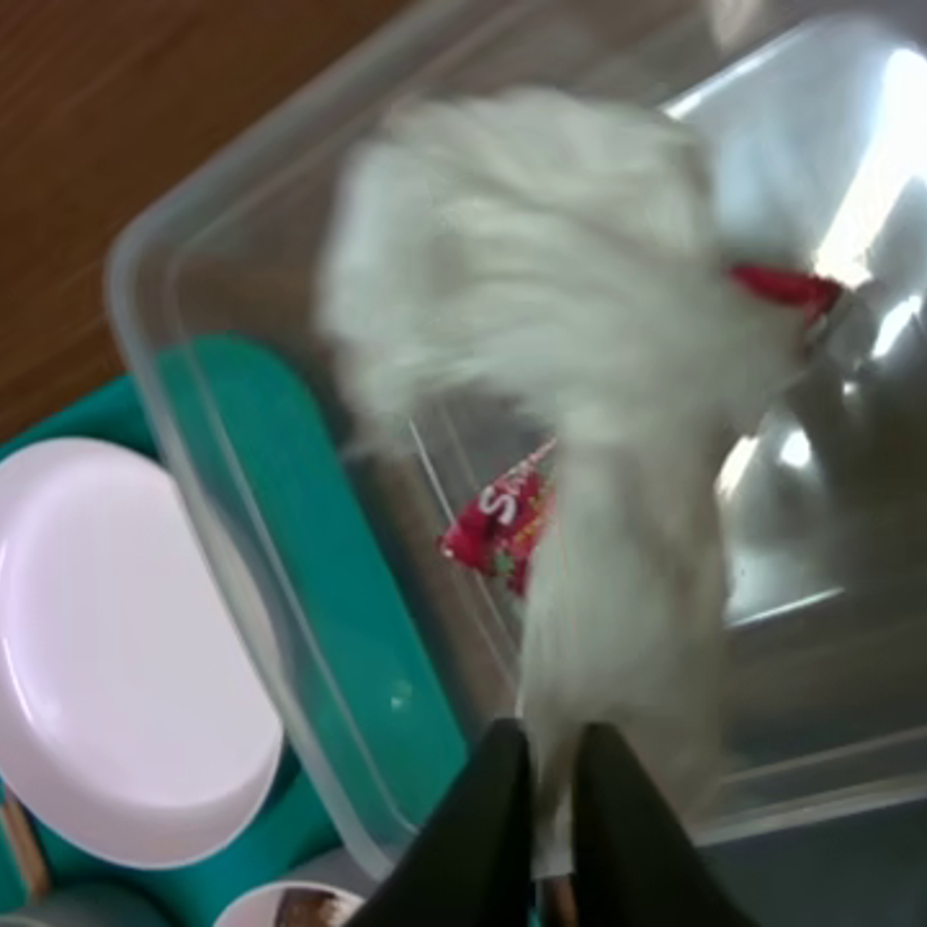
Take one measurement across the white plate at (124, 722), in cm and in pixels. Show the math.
Real size: about 19.0 cm
Edge pixels: (7, 459), (187, 863)
Size in pixels = sqrt((187 - 7)^2 + (863 - 459)^2) = 442 px
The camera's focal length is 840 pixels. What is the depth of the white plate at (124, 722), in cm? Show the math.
Depth = focal length * real size / size in pixels = 840 * 19.0 / 442 = 36.1 cm
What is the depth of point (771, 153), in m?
0.26
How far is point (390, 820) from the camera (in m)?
0.23
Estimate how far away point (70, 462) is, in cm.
34.4
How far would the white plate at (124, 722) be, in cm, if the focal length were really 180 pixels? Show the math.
Depth = focal length * real size / size in pixels = 180 * 19.0 / 442 = 7.7 cm
